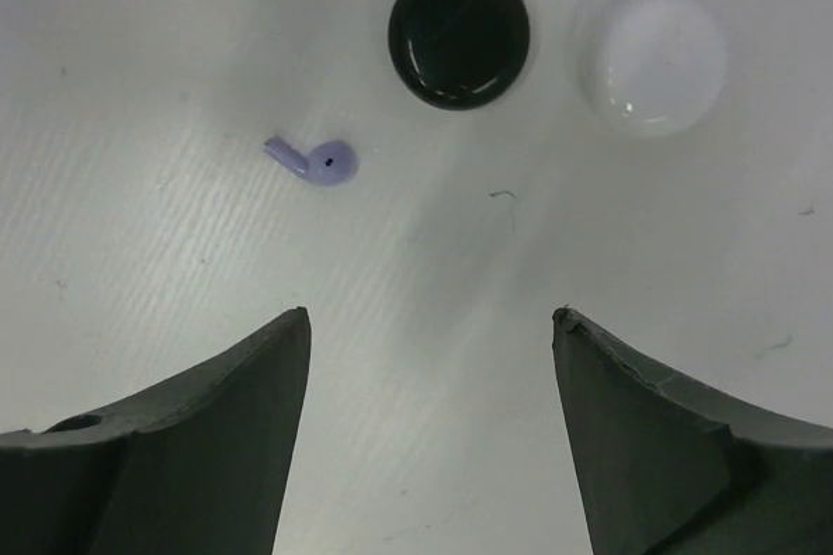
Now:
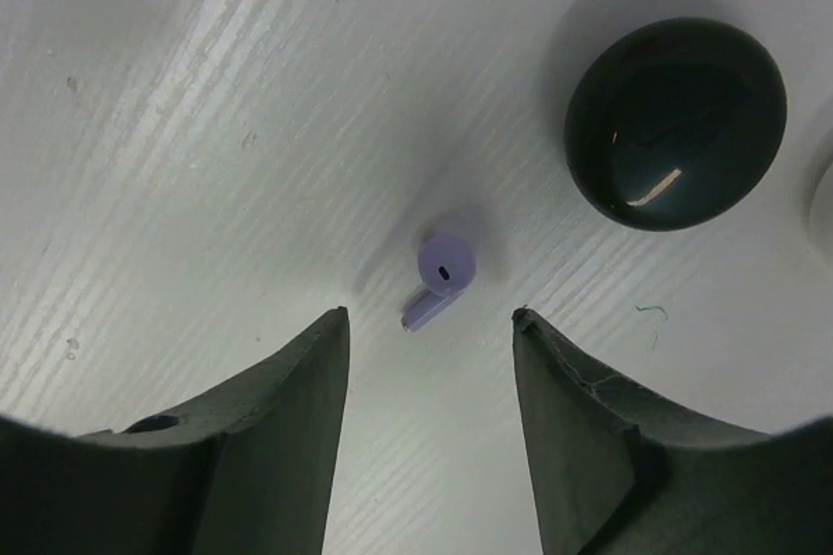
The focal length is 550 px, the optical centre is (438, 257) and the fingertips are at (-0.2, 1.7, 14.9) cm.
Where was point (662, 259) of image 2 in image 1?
[490, 142]
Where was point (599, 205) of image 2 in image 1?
[423, 97]
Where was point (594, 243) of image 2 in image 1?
[436, 137]
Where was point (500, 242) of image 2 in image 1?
[371, 143]
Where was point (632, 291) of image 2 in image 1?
[478, 175]
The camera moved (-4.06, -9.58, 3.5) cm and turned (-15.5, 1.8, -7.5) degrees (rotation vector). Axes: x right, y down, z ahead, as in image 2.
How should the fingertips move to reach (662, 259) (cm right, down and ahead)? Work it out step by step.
Match in image 1: (490, 142)
Lens distortion: small
With the camera's turn undone = (490, 142) rotated by (15.5, -1.8, 7.5) degrees = (503, -18)
Parallax in y = -18 − 259 = -277 px
Pixels from centre = -18 − 257 = -275 px
Depth = (focal length × move down − pixels from centre × move ahead) ÷ parallax = (550 × (-9.58) − (-275) × 3.5) ÷ (-277) = (-5269 − (-962.5)) ÷ (-277) = -4306.5 ÷ (-277) = 15.5 cm
Right of the camera = (x − centre x) × depth ÷ focal length = (662 − 438) × 15.5 ÷ 550 = 6.3 cm
Down from the camera = (y − centre y) × depth ÷ focal length = (259 − 257) × 15.5 ÷ 550 = 0.1 cm
From the fingertips = (right, down, depth) − fingertips = (6.3, 0.1, 15.5) − (-0.2, 1.7, 14.9) = (6.5, -1.6, 0.6) cm
If I closed now, would that point be between the fingertips? no
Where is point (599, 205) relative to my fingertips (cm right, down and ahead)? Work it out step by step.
Match in image 1: (423, 97)
Lens distortion: small
With the camera's turn undone = (423, 97) rotated by (15.5, -1.8, 7.5) degrees = (437, -85)
Parallax in y = -85 − 205 = -290 px
Pixels from centre = -85 − 257 = -342 px
Depth = (focal length × move down − pixels from centre × move ahead) ÷ parallax = (550 × (-9.58) − (-342) × 3.5) ÷ (-290) = (-5269 − (-1197)) ÷ (-290) = -4072 ÷ (-290) = 14.0 cm
Right of the camera = (x − centre x) × depth ÷ focal length = (599 − 438) × 14.0 ÷ 550 = 4.1 cm
Down from the camera = (y − centre y) × depth ÷ focal length = (205 − 257) × 14.0 ÷ 550 = -1.3 cm
From the fingertips = (right, down, depth) − fingertips = (4.1, -1.3, 14.0) − (-0.2, 1.7, 14.9) = (4.3, -3.0, -0.9) cm
If I closed now, would that point be between the fingertips? no
